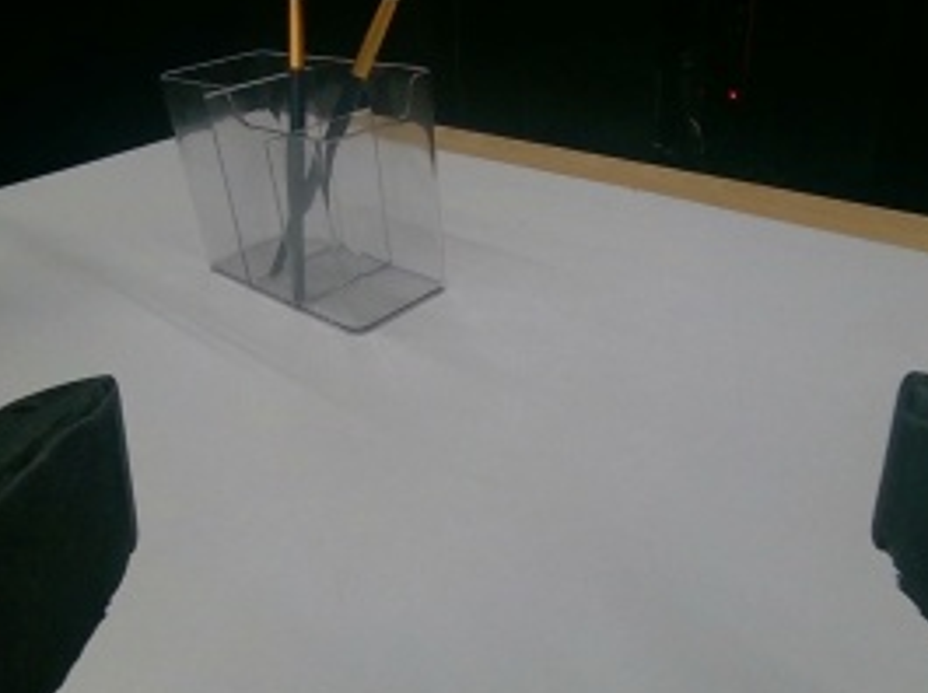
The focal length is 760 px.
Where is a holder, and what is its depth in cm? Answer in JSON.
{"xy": [302, 145], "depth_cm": 29.9}
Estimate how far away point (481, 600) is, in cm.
20.6
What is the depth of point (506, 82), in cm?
158.5
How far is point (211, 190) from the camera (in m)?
0.370
